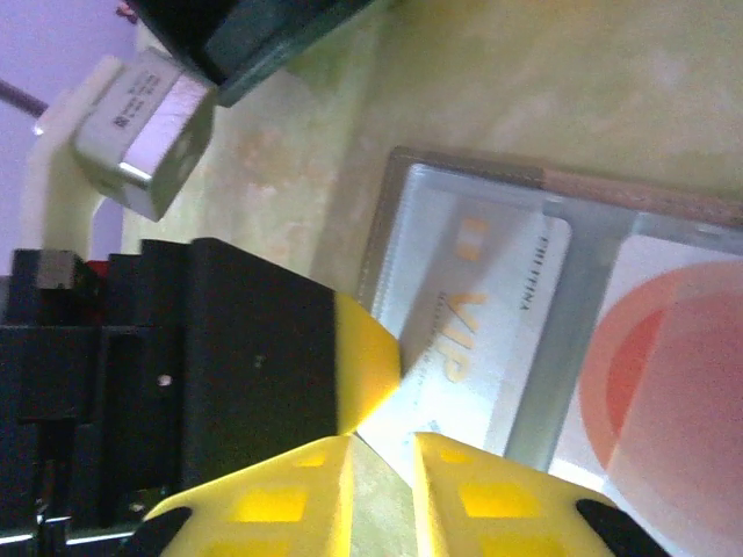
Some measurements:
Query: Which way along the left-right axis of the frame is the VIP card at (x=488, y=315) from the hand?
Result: Right
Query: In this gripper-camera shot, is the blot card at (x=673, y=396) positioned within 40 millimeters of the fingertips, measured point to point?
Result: No
